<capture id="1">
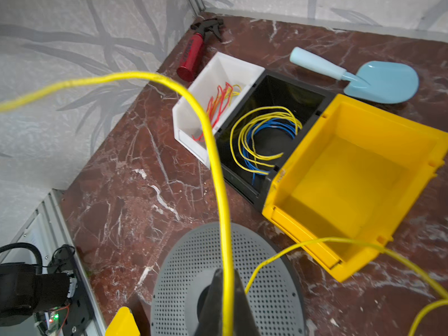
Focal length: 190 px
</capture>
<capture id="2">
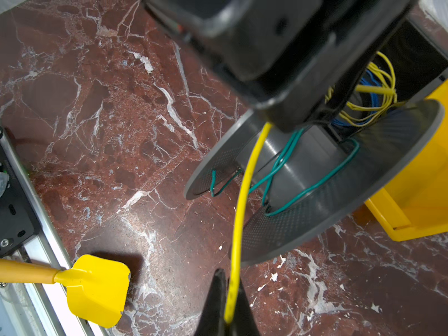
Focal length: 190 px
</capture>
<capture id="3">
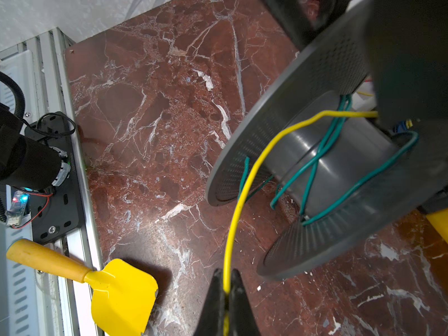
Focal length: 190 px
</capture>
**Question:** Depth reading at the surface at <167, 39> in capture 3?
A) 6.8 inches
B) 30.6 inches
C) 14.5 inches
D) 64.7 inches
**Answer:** C)

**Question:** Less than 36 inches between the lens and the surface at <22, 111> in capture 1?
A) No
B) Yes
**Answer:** B)

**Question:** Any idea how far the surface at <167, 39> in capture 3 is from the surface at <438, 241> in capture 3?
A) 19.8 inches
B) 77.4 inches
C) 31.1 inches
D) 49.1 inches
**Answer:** A)

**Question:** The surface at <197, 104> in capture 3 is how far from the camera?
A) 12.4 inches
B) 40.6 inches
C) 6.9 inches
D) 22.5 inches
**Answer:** A)

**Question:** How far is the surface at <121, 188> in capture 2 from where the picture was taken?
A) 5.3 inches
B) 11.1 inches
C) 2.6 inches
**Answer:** B)

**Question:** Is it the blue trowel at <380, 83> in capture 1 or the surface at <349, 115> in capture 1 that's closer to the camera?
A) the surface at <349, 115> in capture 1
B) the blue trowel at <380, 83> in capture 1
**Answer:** A)

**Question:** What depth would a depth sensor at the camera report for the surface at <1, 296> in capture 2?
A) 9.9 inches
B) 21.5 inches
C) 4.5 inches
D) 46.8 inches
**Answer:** A)

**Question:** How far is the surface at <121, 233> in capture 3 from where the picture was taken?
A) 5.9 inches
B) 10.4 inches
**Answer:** B)

